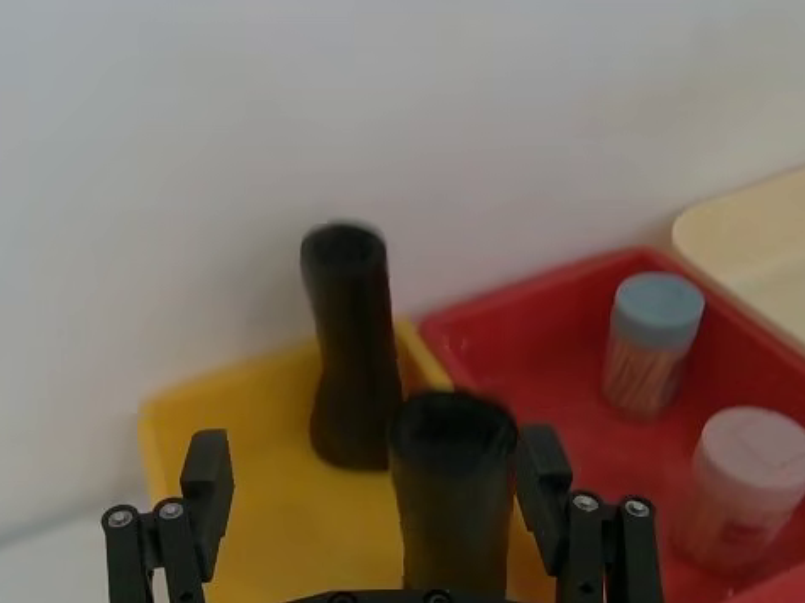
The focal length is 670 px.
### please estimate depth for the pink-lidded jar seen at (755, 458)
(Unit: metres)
Around 0.31 m.

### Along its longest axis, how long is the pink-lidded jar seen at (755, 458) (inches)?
Roughly 4 in.

